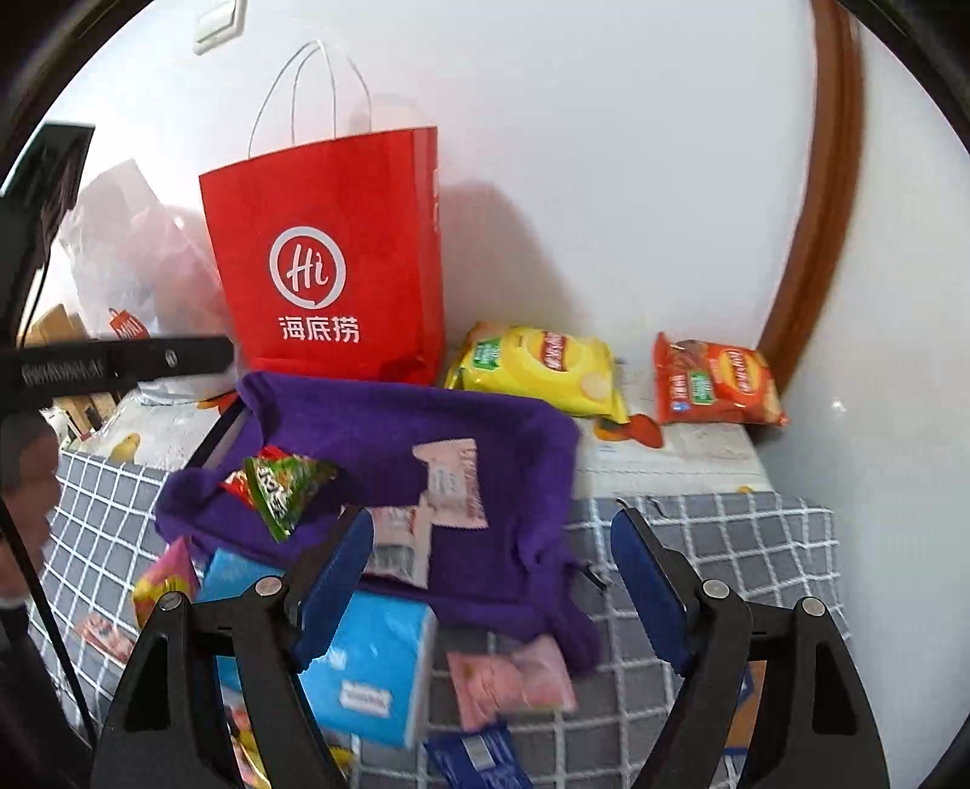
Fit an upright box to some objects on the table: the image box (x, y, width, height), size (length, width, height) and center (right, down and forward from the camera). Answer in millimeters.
- pink snack packet: [447, 635, 130, 96], [70, 52, 16], [15, 176, 176] mm
- pink snack packet: [412, 438, 76, 91], [65, 50, 30], [-28, 73, 294] mm

